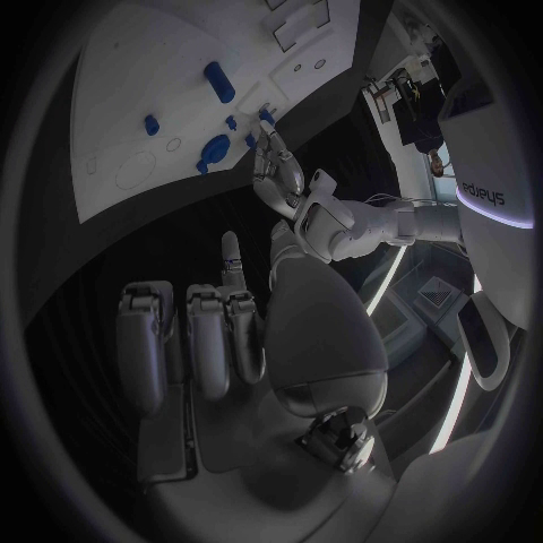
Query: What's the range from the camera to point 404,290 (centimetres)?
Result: 201.7 cm
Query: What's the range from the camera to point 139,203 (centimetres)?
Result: 21.2 cm
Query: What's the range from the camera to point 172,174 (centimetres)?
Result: 22.5 cm
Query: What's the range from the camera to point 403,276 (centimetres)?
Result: 222.3 cm
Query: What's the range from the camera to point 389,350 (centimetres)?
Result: 158.3 cm
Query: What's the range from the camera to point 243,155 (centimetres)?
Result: 38.0 cm
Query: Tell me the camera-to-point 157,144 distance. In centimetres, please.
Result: 14.0 cm
